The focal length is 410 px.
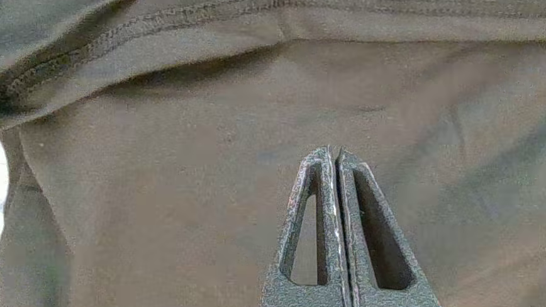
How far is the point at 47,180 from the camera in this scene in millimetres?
213

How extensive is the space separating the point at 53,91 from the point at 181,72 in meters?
0.058

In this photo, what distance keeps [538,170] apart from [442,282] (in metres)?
0.073

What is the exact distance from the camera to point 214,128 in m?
0.218

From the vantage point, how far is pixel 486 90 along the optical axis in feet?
0.666

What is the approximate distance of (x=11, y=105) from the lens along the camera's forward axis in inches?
7.53

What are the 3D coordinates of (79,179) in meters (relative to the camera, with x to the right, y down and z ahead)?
(-0.096, 0.013, 0.212)

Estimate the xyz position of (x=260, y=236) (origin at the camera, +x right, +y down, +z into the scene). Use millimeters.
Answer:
(-6, 44, 215)

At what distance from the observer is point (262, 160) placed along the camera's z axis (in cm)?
21.8

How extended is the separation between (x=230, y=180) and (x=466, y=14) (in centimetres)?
14.1

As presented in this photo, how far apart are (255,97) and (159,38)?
0.054 meters

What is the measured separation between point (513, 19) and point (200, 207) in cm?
17.9

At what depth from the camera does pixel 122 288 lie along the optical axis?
0.215 m

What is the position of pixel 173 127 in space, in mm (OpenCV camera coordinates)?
(-50, -13, 216)

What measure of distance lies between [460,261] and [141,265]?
16.1cm

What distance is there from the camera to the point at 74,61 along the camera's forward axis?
0.629 ft

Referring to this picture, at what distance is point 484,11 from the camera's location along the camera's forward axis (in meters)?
0.191

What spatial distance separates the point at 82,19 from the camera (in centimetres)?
18.5
